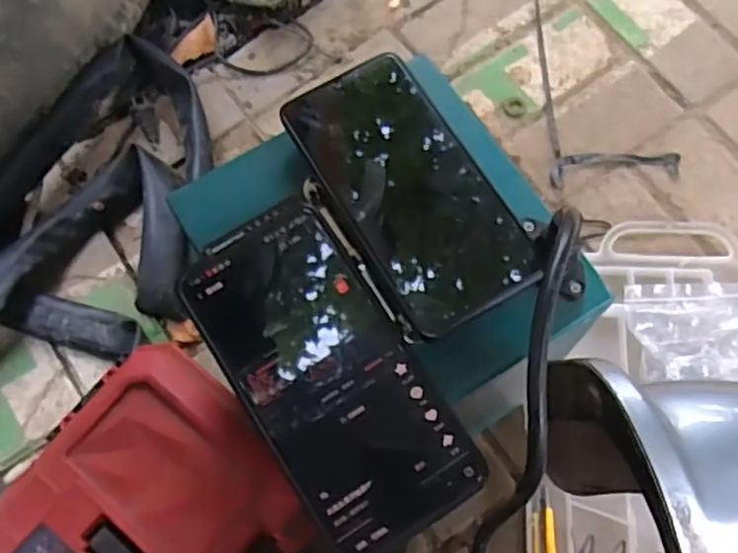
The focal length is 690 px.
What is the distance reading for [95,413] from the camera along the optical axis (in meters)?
0.52

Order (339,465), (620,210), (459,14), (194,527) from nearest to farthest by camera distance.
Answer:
(339,465) < (194,527) < (620,210) < (459,14)

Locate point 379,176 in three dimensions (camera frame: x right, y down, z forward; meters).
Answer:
(0.006, -0.051, 0.355)

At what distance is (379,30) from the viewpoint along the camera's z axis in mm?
822

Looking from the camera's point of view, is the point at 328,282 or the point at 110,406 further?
the point at 110,406

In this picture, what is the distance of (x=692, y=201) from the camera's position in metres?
0.72

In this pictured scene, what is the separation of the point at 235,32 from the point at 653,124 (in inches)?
19.97

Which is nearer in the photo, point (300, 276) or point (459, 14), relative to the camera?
point (300, 276)

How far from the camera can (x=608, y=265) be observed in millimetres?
683

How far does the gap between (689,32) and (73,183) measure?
721 millimetres

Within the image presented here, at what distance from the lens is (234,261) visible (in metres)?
0.34

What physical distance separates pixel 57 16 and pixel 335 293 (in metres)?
0.55

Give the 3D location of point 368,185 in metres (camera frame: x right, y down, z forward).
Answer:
(0.000, -0.047, 0.355)

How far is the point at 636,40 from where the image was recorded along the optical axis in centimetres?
78.5

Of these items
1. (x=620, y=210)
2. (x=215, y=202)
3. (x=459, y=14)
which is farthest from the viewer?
(x=459, y=14)

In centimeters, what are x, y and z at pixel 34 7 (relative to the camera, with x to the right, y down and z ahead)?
(-31.9, -25.8, 69.2)

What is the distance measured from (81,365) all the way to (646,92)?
66.9 centimetres

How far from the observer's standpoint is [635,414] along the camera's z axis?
26.1 cm

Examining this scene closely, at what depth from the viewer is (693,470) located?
0.26m

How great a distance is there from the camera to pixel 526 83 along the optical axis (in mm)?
782

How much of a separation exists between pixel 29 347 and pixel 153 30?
1.369ft

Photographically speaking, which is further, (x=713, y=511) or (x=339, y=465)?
(x=339, y=465)

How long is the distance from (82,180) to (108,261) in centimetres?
11.3
